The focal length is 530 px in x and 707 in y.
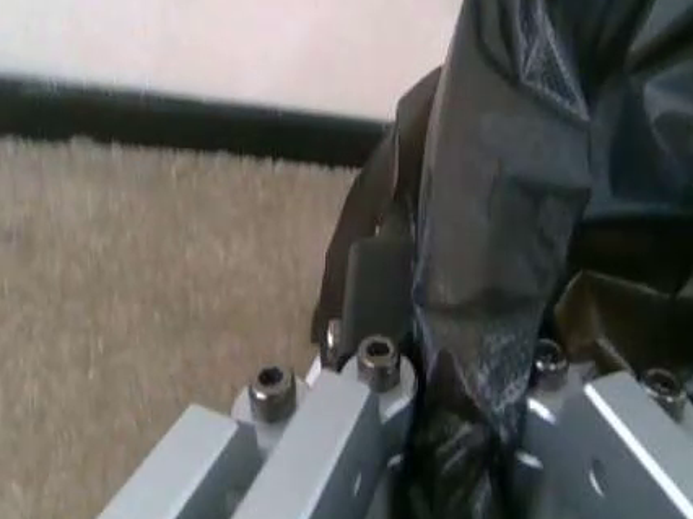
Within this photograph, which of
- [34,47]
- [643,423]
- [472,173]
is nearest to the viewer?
[643,423]

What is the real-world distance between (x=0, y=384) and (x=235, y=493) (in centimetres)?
39.0

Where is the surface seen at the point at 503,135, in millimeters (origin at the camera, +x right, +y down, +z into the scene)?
(28, -16, 90)

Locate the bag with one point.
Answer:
(648, 82)

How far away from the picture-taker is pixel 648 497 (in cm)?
6.6

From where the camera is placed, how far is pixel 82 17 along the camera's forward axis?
1.354 feet

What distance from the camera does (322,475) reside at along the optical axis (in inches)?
2.75

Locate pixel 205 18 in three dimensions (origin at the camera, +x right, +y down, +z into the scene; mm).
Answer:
(-113, -147, 429)

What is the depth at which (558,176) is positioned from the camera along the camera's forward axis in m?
0.089

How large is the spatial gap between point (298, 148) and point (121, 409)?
0.797 ft

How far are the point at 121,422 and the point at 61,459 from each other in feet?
0.135

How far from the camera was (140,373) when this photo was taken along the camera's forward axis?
42.4cm

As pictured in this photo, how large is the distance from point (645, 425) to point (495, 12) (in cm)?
6.0

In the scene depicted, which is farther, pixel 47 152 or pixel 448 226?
pixel 47 152

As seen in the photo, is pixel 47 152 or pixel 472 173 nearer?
pixel 472 173

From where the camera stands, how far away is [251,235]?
500 mm

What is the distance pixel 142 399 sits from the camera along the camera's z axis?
1.367 ft

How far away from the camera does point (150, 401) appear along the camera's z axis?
1.370 feet
